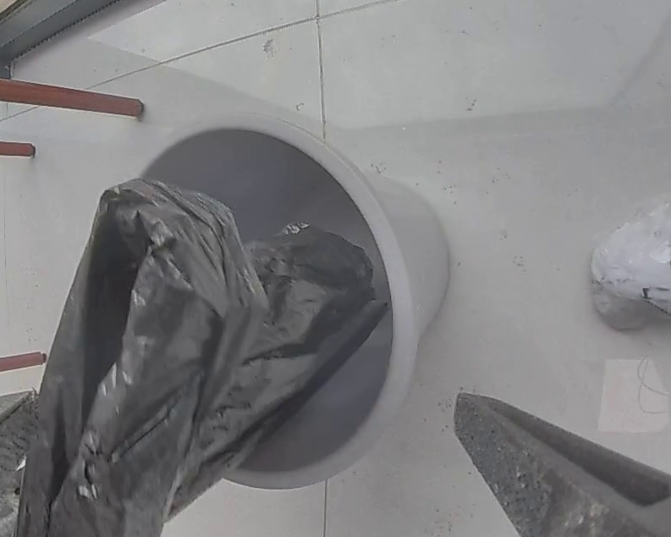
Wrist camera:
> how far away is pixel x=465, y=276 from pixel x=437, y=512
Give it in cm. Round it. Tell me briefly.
Roughly 26 centimeters in a straight line.
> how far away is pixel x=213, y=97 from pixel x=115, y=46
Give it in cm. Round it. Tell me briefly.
Roughly 25 centimeters in a straight line.
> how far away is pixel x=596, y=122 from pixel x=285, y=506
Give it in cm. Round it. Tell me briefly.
Roughly 56 centimeters in a straight line.
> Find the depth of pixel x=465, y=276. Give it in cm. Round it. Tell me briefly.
I'd estimate 43 centimeters.
